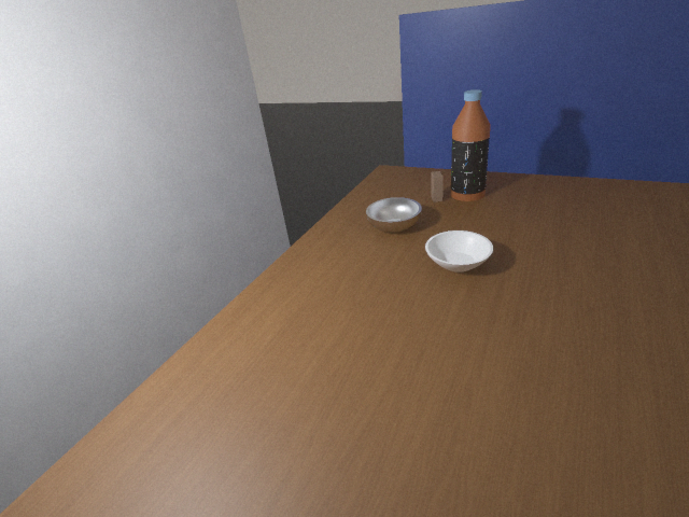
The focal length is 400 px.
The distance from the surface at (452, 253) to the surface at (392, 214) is 17.0 cm.
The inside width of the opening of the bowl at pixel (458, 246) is 9.1 cm.
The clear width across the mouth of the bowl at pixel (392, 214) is 9.1 cm.
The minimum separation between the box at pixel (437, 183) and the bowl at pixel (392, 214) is 7.0 cm.
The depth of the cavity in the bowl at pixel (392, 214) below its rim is 3.2 cm.
